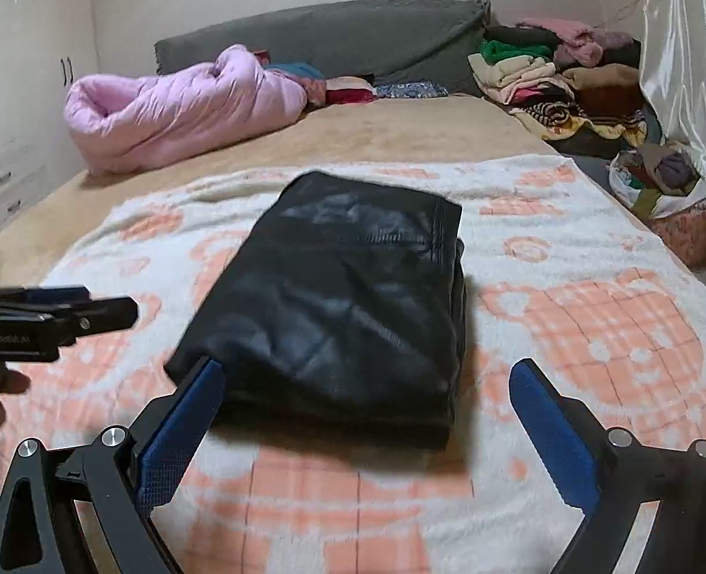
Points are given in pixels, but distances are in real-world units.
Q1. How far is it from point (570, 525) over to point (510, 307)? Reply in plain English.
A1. Around 8.9 inches, point to point.

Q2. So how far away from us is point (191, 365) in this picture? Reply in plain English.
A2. Roughly 8.9 inches from the viewpoint.

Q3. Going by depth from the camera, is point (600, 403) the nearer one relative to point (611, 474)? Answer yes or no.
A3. no

